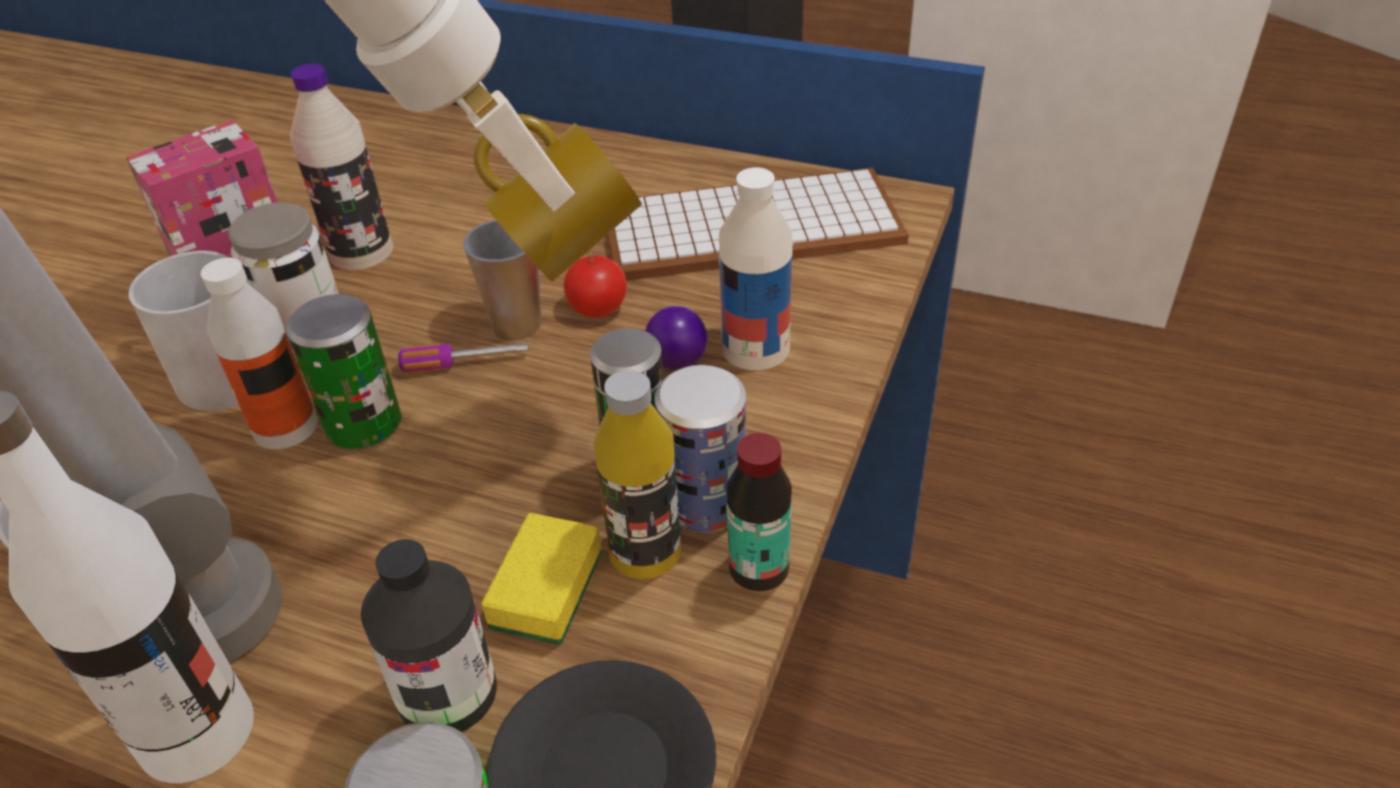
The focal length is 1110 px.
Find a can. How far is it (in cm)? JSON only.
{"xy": [345, 370], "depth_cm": 88.0}
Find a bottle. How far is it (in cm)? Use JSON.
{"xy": [257, 358], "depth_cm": 88.1}
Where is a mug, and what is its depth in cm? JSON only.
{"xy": [574, 216], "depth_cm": 77.5}
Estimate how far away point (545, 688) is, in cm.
74.7
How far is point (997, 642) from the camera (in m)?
1.602
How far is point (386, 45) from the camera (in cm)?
66.2
